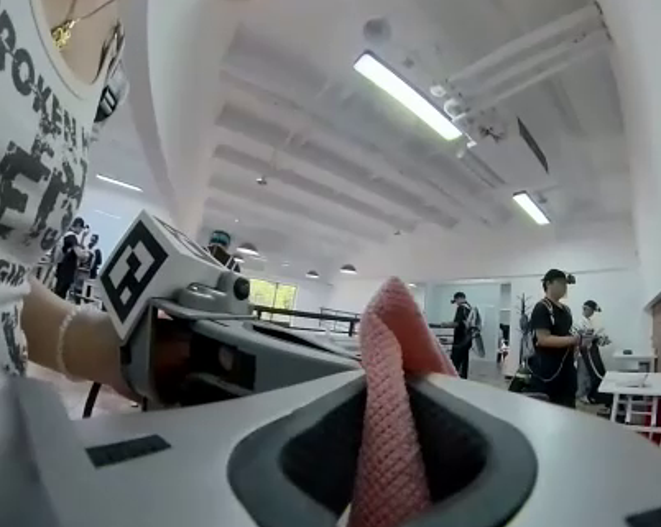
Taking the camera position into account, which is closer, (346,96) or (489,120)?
(489,120)

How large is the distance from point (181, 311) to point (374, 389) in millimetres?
110

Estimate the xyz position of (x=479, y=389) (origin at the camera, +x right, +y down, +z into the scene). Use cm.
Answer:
(5.0, 4.6, 7.2)

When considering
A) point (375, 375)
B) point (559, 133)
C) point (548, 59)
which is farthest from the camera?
point (559, 133)

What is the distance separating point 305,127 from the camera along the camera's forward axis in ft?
10.961

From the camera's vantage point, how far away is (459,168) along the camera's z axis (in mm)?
3391

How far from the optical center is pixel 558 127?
1712 millimetres

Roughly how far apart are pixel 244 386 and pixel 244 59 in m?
3.317

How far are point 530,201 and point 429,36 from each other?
267.0 cm

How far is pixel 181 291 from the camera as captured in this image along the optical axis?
153mm

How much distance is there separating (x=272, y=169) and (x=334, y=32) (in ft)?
9.674

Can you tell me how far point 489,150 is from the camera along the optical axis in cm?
203.5

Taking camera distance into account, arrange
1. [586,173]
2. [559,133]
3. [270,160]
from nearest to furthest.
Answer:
[559,133] < [586,173] < [270,160]

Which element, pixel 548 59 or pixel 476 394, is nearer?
pixel 476 394

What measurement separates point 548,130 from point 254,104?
3.744 m

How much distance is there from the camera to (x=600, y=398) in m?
1.628

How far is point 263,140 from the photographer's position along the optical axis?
3557 mm

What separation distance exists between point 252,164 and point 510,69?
415.6 cm

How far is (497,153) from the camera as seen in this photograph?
2.037 meters

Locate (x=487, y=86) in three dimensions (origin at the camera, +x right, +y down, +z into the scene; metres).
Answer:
(1.098, -1.328, 1.316)

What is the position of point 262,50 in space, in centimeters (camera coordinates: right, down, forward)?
(-84.2, -220.0, 213.1)

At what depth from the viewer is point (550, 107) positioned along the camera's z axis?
60.92 inches
